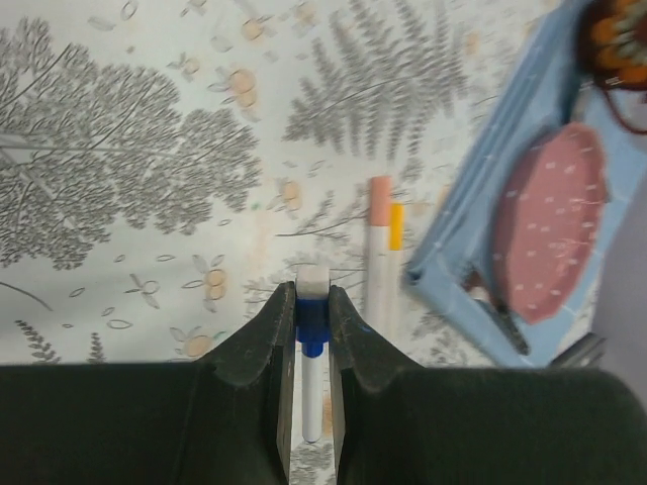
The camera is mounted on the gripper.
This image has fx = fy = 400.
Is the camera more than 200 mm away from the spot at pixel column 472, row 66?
yes
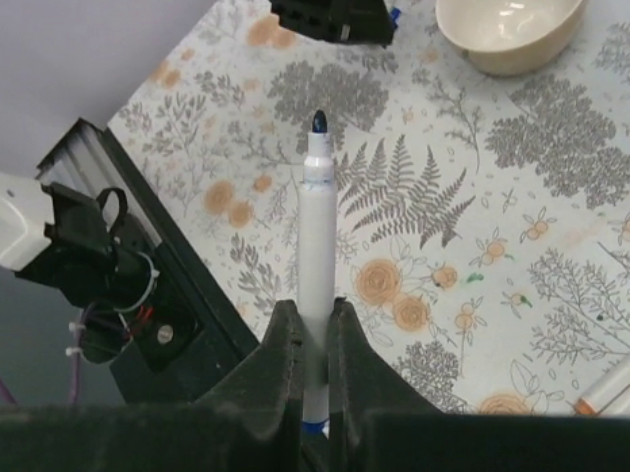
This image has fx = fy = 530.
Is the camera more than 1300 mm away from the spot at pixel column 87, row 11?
no
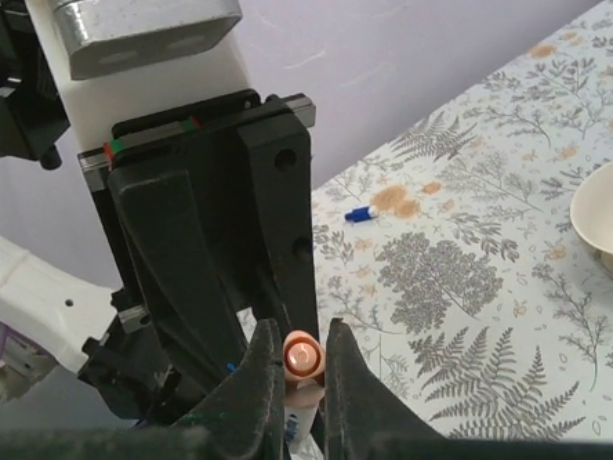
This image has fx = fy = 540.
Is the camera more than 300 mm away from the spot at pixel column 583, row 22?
yes
